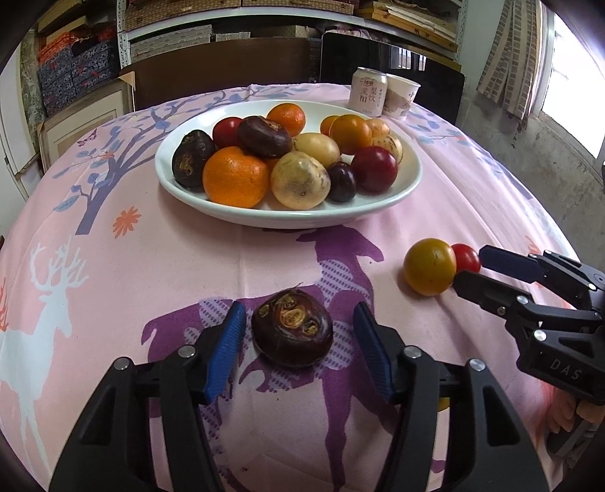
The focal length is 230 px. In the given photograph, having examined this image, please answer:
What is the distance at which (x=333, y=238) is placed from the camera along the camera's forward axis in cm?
16.5

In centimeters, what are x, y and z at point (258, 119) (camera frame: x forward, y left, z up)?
(14.1, 2.8, 9.0)

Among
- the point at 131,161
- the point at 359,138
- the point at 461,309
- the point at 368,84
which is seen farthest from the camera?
the point at 368,84

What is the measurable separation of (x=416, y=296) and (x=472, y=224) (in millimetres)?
125

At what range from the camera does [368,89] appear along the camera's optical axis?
0.318 metres

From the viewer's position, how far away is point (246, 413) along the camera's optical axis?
9.2 cm

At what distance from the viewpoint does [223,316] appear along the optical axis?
124mm

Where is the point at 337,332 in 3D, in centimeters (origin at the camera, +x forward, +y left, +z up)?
(12.3, -2.1, -4.6)

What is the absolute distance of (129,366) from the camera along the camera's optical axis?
0.192 ft

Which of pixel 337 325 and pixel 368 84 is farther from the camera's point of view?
pixel 368 84

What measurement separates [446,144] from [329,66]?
3096mm

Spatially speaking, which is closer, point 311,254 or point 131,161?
point 311,254

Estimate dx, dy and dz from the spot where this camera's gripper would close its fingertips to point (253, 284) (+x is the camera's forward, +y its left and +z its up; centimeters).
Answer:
(0.7, 2.7, 1.4)

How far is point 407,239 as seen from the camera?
172 mm

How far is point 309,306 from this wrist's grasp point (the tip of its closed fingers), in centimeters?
2.3

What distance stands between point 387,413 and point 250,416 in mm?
71

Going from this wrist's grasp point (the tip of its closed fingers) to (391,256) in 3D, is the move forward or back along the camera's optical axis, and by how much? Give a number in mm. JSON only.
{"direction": "forward", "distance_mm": 29}

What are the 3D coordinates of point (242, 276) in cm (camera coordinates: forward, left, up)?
(14.1, 3.5, -1.7)

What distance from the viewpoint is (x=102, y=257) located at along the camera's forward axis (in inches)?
5.43

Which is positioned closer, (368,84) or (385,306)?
(385,306)

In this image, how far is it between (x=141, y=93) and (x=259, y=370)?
1186mm

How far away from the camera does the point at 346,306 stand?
0.133 metres

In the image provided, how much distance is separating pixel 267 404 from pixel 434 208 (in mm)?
218

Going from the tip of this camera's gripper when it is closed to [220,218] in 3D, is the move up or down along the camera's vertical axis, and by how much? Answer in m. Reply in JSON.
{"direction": "up", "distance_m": 0.054}

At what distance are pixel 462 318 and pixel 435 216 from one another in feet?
0.342

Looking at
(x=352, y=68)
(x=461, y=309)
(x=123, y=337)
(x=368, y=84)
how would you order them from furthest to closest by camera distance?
(x=352, y=68)
(x=368, y=84)
(x=461, y=309)
(x=123, y=337)

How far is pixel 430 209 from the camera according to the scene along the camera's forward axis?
20.0cm
